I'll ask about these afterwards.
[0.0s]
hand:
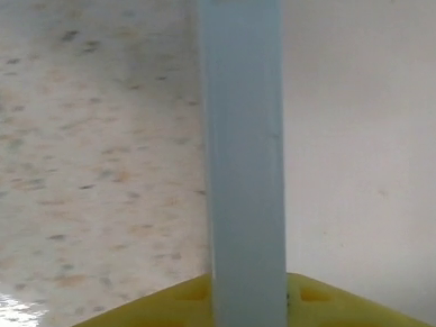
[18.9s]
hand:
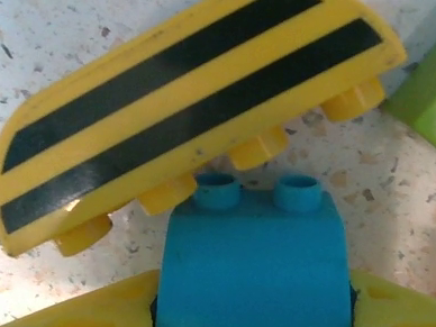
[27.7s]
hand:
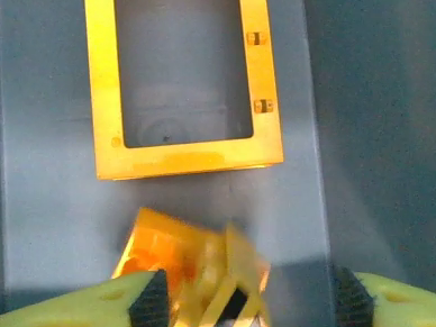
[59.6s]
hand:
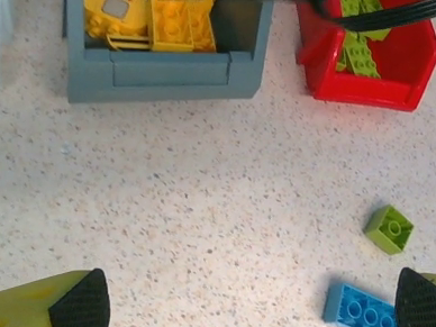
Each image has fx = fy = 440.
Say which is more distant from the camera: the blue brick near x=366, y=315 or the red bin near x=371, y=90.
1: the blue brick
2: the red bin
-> 2: the red bin
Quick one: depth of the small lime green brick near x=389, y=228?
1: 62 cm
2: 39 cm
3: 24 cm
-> 2: 39 cm
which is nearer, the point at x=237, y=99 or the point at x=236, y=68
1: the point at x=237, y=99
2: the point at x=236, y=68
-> 2: the point at x=236, y=68
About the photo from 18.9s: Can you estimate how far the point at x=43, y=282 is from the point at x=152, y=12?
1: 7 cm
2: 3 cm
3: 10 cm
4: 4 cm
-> 1: 7 cm
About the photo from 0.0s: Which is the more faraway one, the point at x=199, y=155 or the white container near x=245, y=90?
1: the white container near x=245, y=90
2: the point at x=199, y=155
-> 2: the point at x=199, y=155
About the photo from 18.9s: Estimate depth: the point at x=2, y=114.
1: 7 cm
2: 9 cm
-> 2: 9 cm
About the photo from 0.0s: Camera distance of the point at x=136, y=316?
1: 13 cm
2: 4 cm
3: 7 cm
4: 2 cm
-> 3: 7 cm
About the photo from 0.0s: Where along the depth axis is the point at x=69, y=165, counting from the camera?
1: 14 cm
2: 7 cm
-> 1: 14 cm
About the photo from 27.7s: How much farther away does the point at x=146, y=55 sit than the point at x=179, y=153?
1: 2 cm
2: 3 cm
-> 2: 3 cm
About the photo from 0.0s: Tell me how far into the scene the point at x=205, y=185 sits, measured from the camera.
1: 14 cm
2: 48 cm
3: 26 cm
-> 1: 14 cm
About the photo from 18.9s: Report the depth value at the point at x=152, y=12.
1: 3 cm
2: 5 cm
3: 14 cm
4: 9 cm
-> 4: 9 cm
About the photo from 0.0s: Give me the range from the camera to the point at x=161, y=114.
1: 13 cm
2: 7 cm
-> 1: 13 cm
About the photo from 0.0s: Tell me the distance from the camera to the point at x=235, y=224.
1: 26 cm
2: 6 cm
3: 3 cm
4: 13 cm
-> 2: 6 cm
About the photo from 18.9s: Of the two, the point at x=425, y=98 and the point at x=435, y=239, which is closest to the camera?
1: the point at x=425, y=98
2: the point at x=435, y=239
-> 1: the point at x=425, y=98
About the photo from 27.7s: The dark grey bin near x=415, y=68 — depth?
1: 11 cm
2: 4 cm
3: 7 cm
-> 1: 11 cm
